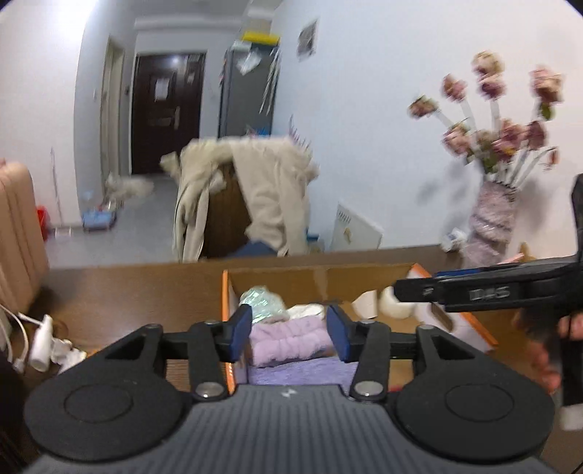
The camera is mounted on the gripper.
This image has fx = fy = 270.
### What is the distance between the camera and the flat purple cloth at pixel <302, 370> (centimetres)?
27.5 centimetres

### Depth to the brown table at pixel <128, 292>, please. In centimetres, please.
39.9 centimetres

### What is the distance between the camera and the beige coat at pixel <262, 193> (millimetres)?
1004 millimetres

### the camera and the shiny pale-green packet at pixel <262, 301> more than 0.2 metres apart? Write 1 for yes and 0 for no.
1

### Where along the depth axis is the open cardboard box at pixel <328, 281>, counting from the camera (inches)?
16.7 inches

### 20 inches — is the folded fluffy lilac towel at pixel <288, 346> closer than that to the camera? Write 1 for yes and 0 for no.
1

